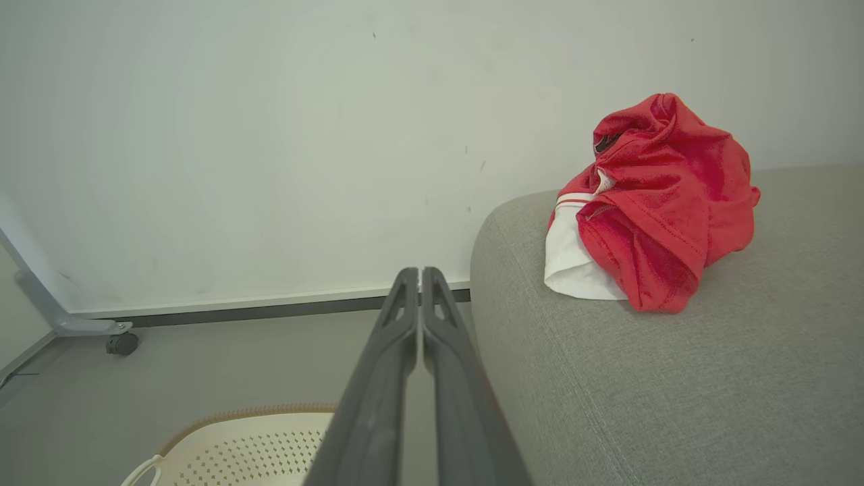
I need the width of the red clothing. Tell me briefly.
Close to 6.2 inches.

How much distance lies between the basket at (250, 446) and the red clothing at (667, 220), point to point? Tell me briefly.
It comes to 23.5 inches.

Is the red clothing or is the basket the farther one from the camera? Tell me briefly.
Probably the basket.

